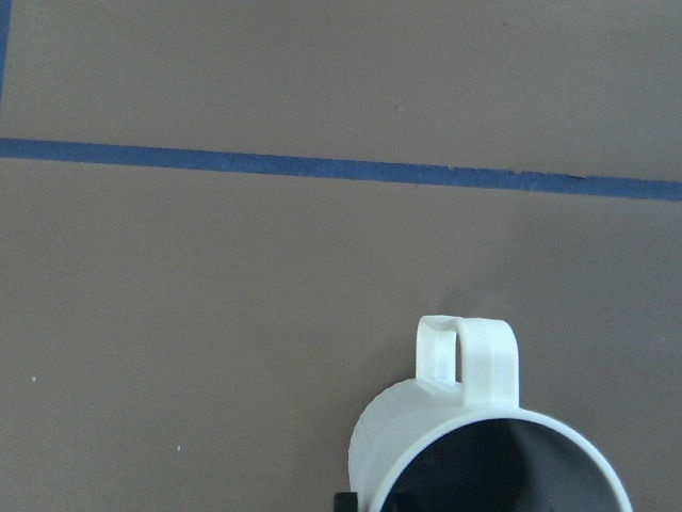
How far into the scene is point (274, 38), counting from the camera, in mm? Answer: Somewhere near 255 millimetres.
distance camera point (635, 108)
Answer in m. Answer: Roughly 0.25 metres from the viewpoint.
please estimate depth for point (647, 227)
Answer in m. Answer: Around 0.25 metres.
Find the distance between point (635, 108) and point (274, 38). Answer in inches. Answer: Roughly 7 inches in a straight line.
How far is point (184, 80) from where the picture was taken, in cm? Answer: Roughly 25 centimetres.
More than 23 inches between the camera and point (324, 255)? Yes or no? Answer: no
